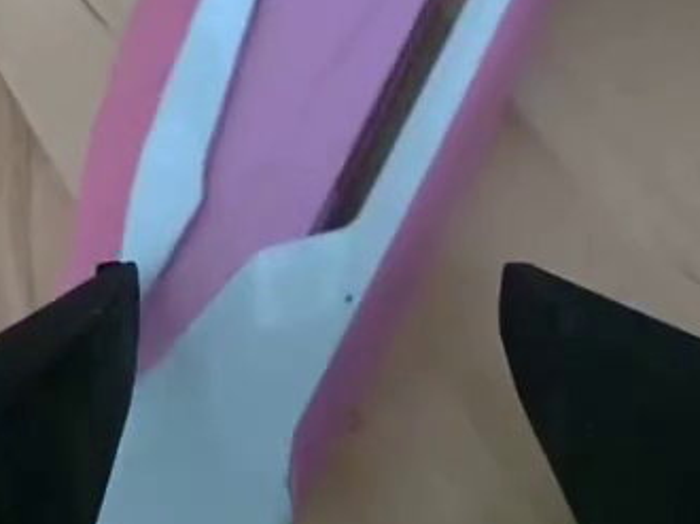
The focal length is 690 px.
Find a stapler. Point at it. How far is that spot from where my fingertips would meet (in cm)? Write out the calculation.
Where the fingertips would meet: pixel (328, 300), depth ~ 11.0 cm
Stapler: pixel (270, 187), depth ~ 11.6 cm
Ahead = object depth - fingertip depth = 11.6 - 11.0 = 0.6 cm
Right of the fingertips ~ -0.9 cm
Down from the fingertips ~ -1.8 cm
Total distance = sqrt(ahead**2 + right**2 + down**2) = sqrt(0.6**2 + (-0.9)**2 + (-1.8)**2) = 2.1 cm
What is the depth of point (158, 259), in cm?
11.5
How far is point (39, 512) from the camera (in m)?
0.07
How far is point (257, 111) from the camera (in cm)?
11.9
